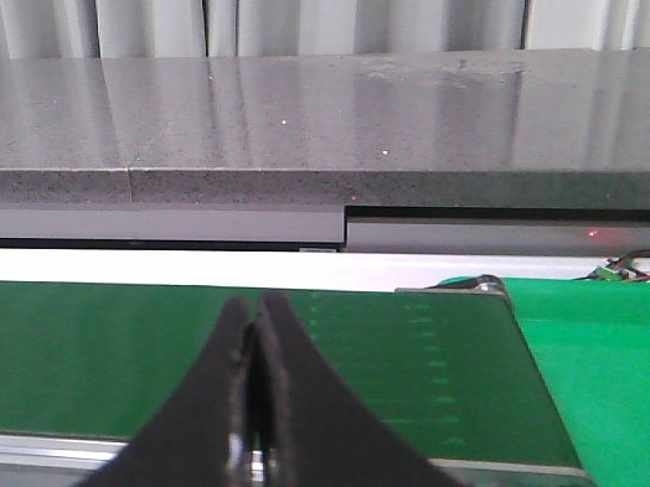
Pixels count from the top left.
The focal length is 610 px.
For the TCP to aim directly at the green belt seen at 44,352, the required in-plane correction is 14 cm to the left and 17 cm down.
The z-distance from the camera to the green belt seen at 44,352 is 39 cm.
